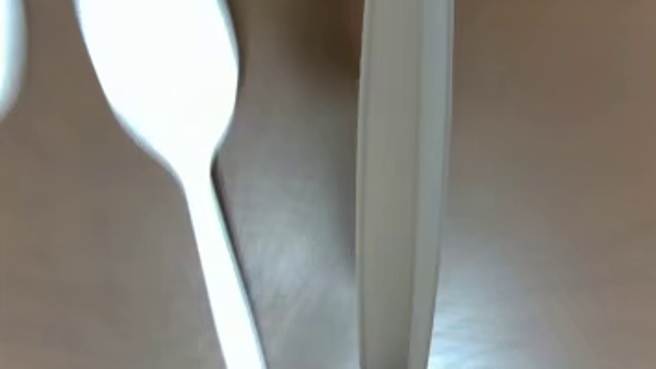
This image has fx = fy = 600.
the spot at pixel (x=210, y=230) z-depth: 19.2 cm
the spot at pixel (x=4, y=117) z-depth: 18.5 cm
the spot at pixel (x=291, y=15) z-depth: 17.2 cm
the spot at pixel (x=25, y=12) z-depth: 17.6 cm
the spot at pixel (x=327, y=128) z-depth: 18.1 cm
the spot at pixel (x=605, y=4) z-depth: 16.6 cm
